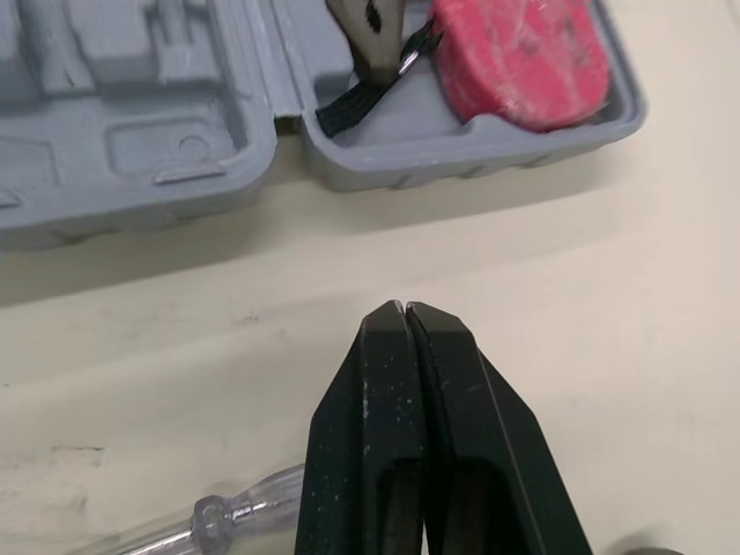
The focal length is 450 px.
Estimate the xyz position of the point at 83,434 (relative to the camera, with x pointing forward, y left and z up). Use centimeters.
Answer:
(10.1, 6.5, -3.5)

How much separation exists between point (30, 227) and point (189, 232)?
0.033m

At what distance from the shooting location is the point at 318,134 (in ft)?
0.374

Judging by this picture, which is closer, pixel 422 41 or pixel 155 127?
pixel 155 127

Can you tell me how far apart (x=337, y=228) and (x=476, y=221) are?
44 millimetres

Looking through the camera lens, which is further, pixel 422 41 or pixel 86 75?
pixel 422 41

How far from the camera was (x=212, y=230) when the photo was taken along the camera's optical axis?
11.7 centimetres

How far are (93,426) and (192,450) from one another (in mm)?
23

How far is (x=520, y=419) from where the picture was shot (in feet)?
0.209

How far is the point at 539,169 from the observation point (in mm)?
151

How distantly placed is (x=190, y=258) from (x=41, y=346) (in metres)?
0.038

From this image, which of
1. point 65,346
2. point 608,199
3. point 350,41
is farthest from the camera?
point 608,199

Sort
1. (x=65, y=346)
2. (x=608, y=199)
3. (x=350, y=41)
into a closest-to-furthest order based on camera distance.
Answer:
1. (x=65, y=346)
2. (x=350, y=41)
3. (x=608, y=199)

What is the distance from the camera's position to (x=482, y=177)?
0.475ft

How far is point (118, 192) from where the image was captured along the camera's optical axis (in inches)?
3.75

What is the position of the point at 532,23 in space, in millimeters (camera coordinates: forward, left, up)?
(146, -53, 84)

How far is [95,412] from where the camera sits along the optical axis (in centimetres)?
10.3

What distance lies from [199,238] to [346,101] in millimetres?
54

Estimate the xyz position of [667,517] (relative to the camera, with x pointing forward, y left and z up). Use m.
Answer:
(0.135, -0.090, -0.072)

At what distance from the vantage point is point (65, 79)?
0.359 ft

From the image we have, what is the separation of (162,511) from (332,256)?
0.073 metres

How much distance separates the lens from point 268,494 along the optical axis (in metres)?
0.108
